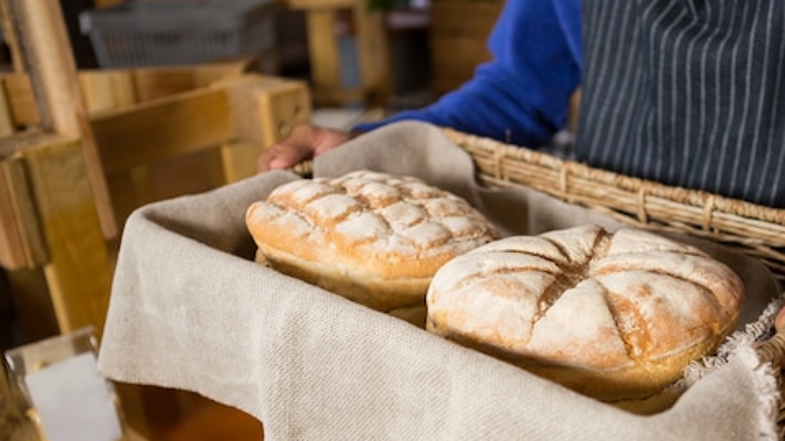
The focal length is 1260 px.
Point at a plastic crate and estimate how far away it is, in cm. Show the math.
Position in the image: (184, 31)
Opposite edges: (82, 31), (276, 28)
Apparent span = sqrt((276 - 82)^2 + (31 - 28)^2) = 194 px
True span: about 36.6 cm
Depth = focal length * true span / apparent span = 1260 * 36.6 / 194 = 237.7 cm
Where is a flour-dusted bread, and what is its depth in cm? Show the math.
Position in the image: (590, 309)
Opposite edges: (426, 295), (735, 322)
Apparent span = sqrt((735 - 426)^2 + (322 - 295)^2) = 310 px
True span: about 20.9 cm
Depth = focal length * true span / apparent span = 1260 * 20.9 / 310 = 84.9 cm
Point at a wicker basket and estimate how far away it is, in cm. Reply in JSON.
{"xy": [687, 218], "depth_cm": 105.2}
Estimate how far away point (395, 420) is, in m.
0.82
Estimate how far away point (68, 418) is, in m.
1.18
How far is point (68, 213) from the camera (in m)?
1.25
